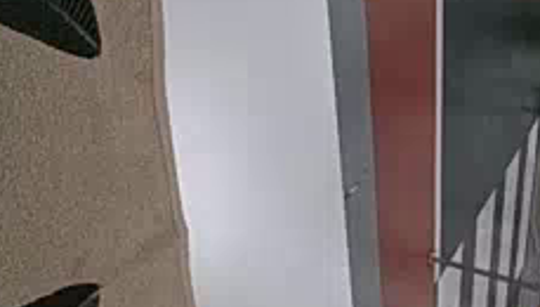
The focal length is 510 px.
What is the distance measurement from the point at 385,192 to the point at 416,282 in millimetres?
1009

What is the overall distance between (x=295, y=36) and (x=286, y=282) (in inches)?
9.46

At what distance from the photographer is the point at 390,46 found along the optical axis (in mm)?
2474

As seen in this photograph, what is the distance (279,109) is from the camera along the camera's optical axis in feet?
1.51

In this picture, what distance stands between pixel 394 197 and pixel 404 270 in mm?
608

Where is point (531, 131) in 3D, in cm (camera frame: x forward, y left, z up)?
(571.1, -300.6, 25.9)

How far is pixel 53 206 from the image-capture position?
0.980 feet

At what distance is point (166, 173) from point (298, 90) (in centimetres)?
16.5

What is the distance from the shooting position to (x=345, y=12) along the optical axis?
6.891 feet

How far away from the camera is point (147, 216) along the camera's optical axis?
355 millimetres

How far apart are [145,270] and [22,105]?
14.2 centimetres

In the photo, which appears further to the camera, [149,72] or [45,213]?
[149,72]

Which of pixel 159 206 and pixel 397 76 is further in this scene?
pixel 397 76

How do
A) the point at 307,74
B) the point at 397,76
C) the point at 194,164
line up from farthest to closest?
the point at 397,76 > the point at 307,74 > the point at 194,164

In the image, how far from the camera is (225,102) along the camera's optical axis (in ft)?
1.33

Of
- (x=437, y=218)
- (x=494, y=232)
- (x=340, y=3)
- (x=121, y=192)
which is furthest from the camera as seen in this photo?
(x=494, y=232)

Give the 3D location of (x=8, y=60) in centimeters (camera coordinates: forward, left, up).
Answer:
(27.1, 13.5, 4.8)

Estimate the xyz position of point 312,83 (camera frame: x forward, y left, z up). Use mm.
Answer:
(491, -41, 66)

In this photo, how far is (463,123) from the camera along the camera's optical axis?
11.836 ft

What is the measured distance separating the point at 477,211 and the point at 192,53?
437.9 centimetres

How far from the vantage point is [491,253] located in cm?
495.3

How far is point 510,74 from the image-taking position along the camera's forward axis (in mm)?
4532

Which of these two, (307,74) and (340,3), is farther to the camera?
(340,3)
